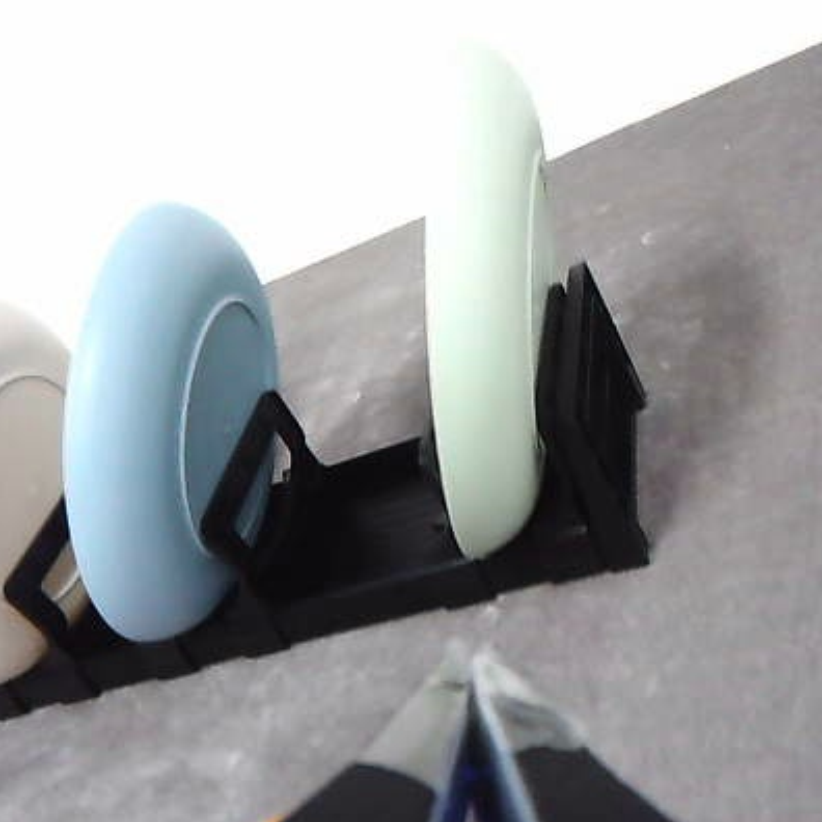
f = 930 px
Depth-wise, along the approach, the pale green plate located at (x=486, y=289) lies in front of the fingers by 7 in.
Looking through the wrist camera, the vertical separation between the gripper's forward line and the pale green plate is 1 in up.
